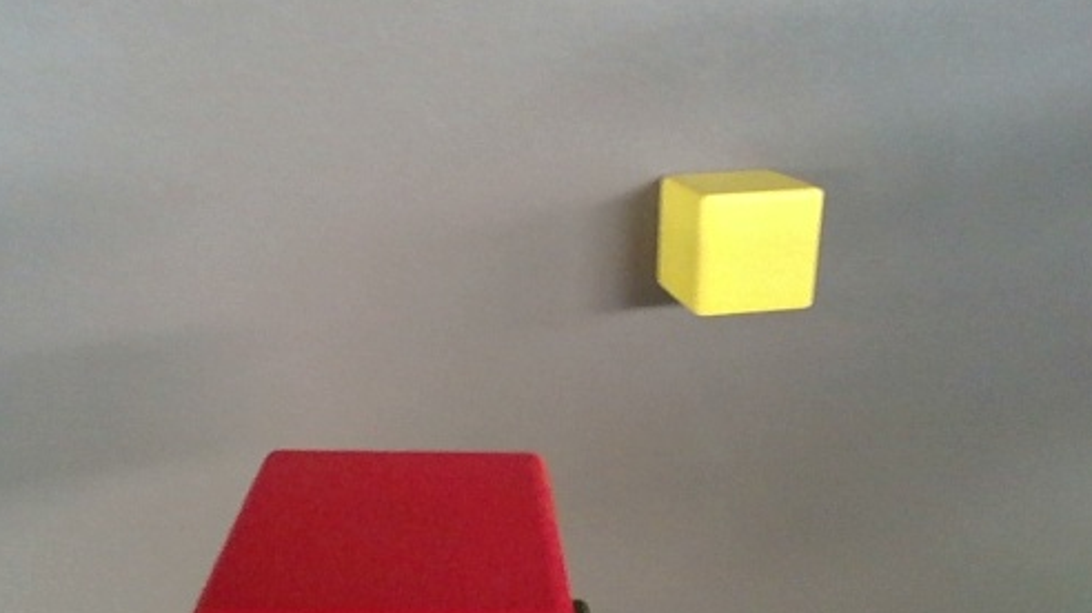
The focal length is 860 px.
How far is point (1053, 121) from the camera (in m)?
0.388
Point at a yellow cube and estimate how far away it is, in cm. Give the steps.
Location: (742, 232)
Edges: (660, 243), (817, 243)
Apparent span = 817 - 660 = 157 px
True span ≈ 6.4 cm
Distance from the camera = focal length * true span / apparent span = 860 * 6.4 / 157 = 35.1 cm
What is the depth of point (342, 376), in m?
0.398
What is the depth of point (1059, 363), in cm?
43.3
